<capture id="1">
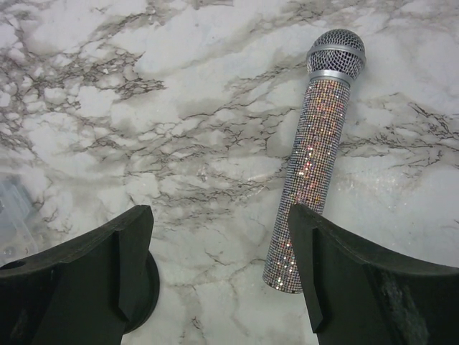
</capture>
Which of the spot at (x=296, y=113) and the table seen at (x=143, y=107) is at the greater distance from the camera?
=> the table seen at (x=143, y=107)
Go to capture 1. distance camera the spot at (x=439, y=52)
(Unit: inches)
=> approximately 10.1 inches
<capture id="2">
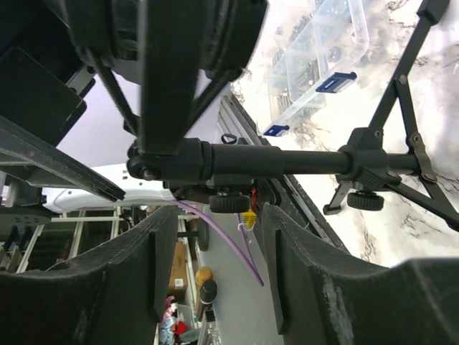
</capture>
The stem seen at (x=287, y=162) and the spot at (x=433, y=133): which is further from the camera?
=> the spot at (x=433, y=133)
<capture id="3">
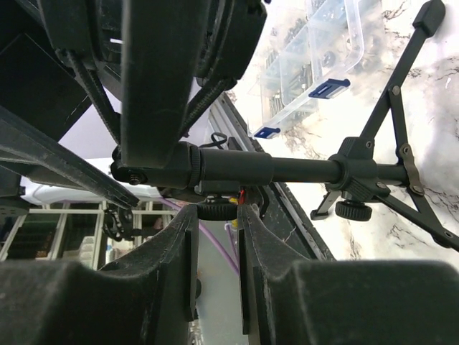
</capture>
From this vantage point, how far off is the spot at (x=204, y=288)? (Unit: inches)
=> approximately 27.8 inches
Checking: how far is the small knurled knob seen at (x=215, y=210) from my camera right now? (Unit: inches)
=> approximately 5.5 inches
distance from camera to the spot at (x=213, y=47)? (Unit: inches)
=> approximately 2.5 inches
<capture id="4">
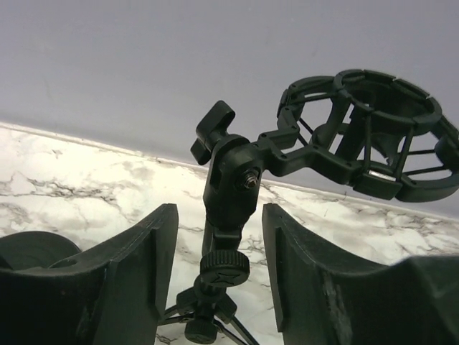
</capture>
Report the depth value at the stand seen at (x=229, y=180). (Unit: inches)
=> approximately 4.2 inches
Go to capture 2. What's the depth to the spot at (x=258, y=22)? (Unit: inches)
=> approximately 2.6 inches
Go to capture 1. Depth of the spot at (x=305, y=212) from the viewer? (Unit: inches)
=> approximately 4.9 inches
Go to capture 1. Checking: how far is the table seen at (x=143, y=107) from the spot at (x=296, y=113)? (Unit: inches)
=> approximately 7.0 inches
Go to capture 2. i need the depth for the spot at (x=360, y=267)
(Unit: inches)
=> approximately 2.5 inches
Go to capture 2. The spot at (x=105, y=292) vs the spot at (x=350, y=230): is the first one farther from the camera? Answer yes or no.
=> no
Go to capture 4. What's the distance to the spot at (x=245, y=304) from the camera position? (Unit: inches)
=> approximately 10.1 inches
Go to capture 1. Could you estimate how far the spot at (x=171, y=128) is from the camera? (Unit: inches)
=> approximately 12.7 inches
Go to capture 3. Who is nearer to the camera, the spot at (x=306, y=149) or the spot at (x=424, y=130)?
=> the spot at (x=424, y=130)
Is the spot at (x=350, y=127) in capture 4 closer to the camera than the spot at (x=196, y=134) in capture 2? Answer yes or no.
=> yes
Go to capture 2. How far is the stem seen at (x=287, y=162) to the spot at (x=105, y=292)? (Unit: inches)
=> approximately 4.6 inches
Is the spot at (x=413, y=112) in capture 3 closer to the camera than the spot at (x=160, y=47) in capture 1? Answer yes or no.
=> yes
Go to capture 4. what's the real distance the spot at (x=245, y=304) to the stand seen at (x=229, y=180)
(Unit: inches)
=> approximately 7.5 inches
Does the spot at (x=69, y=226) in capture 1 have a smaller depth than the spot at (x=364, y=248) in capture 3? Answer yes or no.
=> no
